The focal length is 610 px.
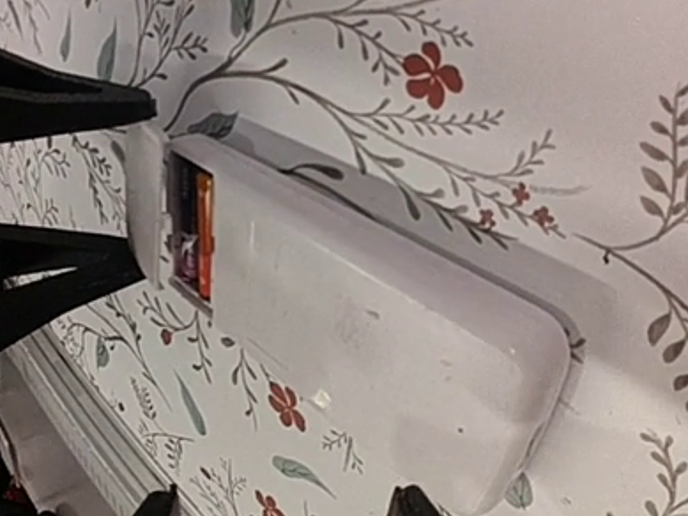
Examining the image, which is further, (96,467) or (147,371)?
(96,467)

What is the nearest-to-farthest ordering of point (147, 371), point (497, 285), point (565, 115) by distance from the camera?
point (565, 115), point (497, 285), point (147, 371)

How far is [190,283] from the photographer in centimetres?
18.7

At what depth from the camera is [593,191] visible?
4.18 inches

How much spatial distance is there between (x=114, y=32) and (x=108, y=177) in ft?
0.216

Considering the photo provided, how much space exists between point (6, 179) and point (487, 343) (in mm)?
389

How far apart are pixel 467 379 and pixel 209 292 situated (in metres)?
0.091

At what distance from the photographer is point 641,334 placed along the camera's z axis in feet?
0.351

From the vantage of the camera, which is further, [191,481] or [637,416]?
[191,481]

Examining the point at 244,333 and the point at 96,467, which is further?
the point at 96,467

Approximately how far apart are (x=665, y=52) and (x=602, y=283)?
45mm

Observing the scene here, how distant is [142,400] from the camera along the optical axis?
297mm

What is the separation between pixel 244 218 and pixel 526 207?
7.2 centimetres

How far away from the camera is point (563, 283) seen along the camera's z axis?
0.116 m

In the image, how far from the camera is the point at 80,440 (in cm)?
41.0

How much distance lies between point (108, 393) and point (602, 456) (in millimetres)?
293

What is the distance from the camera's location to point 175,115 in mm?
196

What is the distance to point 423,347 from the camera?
0.401 ft

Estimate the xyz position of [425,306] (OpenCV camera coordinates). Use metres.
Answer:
(0.016, 0.010, 0.120)

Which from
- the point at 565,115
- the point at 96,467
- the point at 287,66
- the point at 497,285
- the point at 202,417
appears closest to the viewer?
the point at 565,115

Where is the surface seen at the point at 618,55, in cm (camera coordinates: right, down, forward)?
(4.9, -3.4, 9.4)

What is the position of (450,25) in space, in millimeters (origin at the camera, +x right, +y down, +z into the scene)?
(22, -47, 116)

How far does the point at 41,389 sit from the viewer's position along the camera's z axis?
458mm
